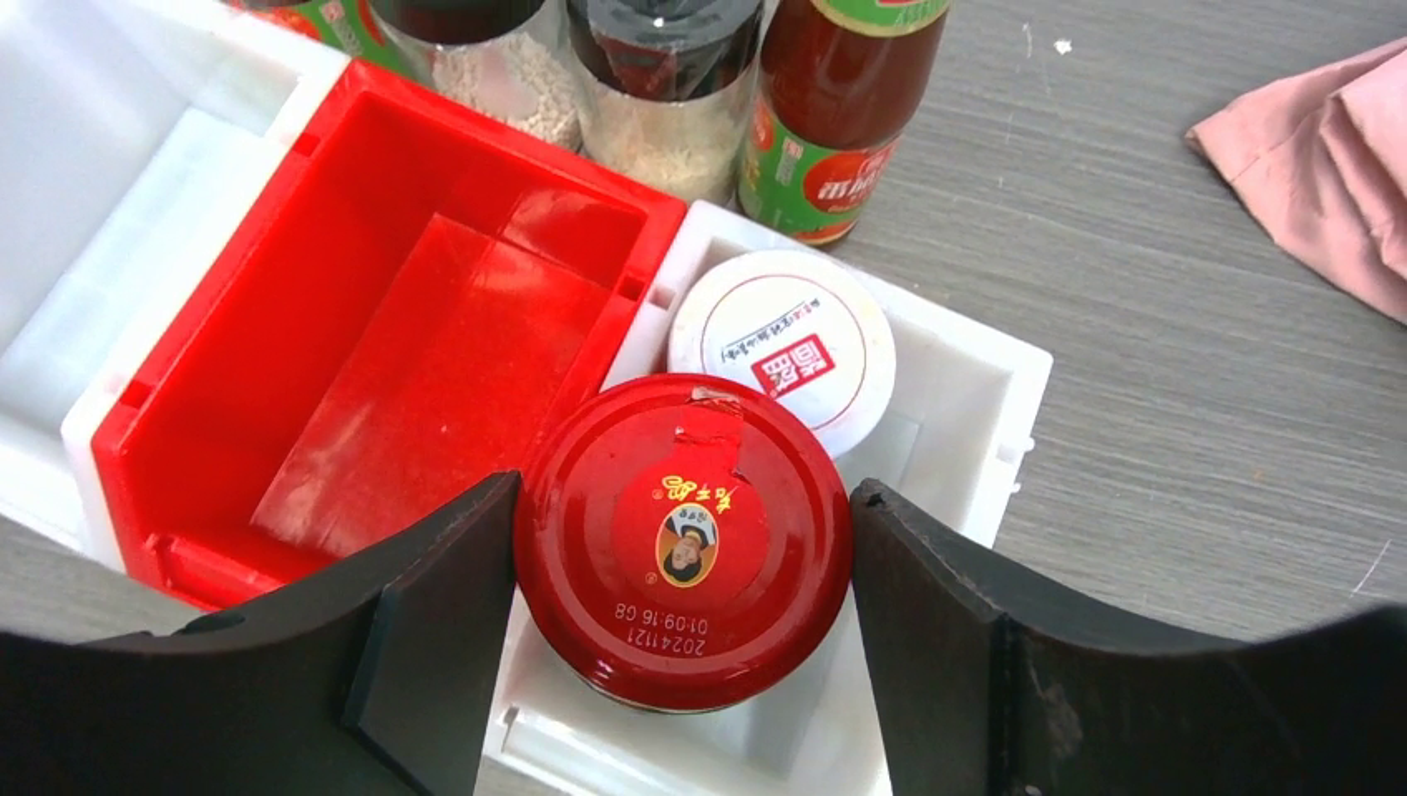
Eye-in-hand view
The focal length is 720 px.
<question>So how far is the white-lidded jar at pixel <778, 327> from the squat red-lidded dark jar at pixel <681, 534>?</question>
<answer>8 centimetres</answer>
<question>Tell me if the squat red-lidded dark jar at pixel <681, 534> would slide into a 12 centimetres opening without touching the sides.</question>
<answer>yep</answer>
<question>Give me the depth of the squat red-lidded dark jar at pixel <681, 534>.</question>
<answer>13 centimetres</answer>
